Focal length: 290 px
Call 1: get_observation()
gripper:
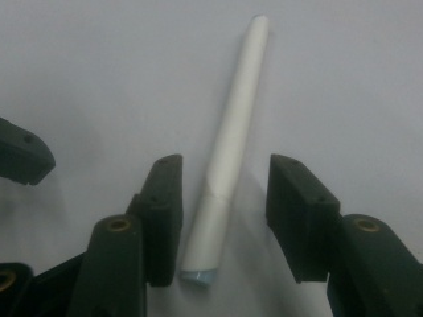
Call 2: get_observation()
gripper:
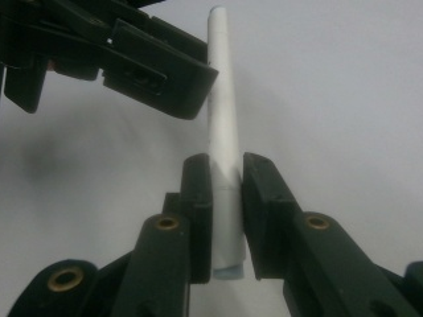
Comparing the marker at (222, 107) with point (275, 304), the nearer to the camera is the marker at (222, 107).
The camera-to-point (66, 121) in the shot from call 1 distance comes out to 13.9 cm.
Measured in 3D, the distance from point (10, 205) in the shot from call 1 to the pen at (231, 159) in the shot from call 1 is 9.3 cm.
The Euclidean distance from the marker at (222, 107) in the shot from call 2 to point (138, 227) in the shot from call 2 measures 9.0 cm.
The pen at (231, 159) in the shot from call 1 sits 11.4 cm from the camera.
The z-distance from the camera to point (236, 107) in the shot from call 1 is 12.9 cm.
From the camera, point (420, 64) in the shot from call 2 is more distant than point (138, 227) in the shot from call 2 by 8.9 cm.
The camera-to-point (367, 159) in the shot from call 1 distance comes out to 12.5 cm.
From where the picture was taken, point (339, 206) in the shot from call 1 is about 6.8 cm away.
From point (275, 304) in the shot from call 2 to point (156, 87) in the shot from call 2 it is 10.8 cm.
